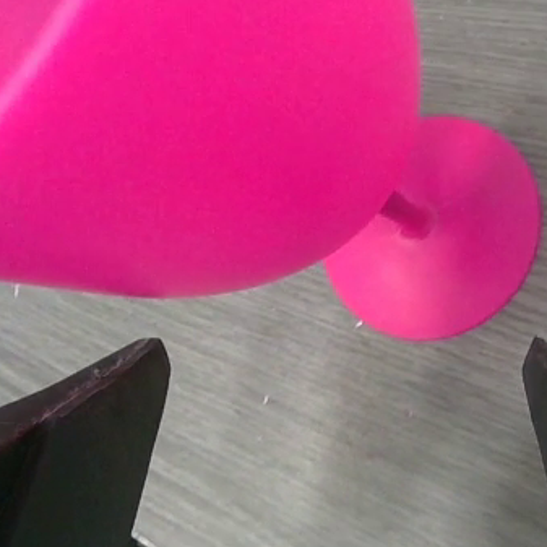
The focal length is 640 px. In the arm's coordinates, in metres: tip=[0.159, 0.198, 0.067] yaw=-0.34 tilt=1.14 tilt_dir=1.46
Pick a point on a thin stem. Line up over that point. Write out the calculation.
Thin stem: pixel (414, 219)
Spot straight below the gripper: (343, 356)
Gap right in the image ≈ 0.004 m
Gap up in the image ≈ 0.043 m
Image right, in the arm's axes = (cos(yaw), sin(yaw)) = (cos(-0.34), sin(-0.34)) = (0.943, -0.333)
Image up, in the arm's axes = (-sin(yaw), cos(yaw)) = (0.333, 0.943)
Move = gap right · image right + gap up · image up = 0.004 · (0.943, -0.333) + 0.043 · (0.333, 0.943) = (0.018, 0.039) m
Target = tip + move = (0.159, 0.198) + (0.018, 0.039) = (0.177, 0.237) m
Distance to move = √(0.018² + 0.039²) = 0.043 m
Lined up before moving (within 0.02 m)? 0.043 ≥ 0.02, so no
